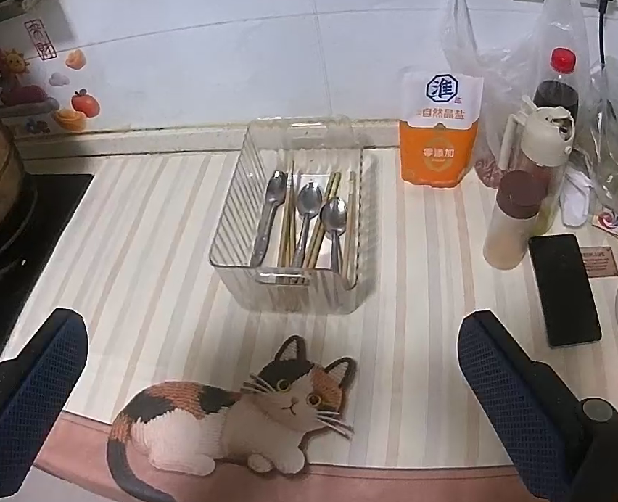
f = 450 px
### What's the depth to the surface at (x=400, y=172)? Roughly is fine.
It's roughly 66 centimetres from the lens.

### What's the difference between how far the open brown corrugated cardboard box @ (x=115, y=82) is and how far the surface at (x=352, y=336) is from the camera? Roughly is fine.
No open brown corrugated cardboard box in view, so I can't say.

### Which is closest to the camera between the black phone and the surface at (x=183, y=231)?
That would be the black phone.

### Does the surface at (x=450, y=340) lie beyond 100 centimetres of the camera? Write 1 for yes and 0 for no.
0

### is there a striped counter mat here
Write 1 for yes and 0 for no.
1

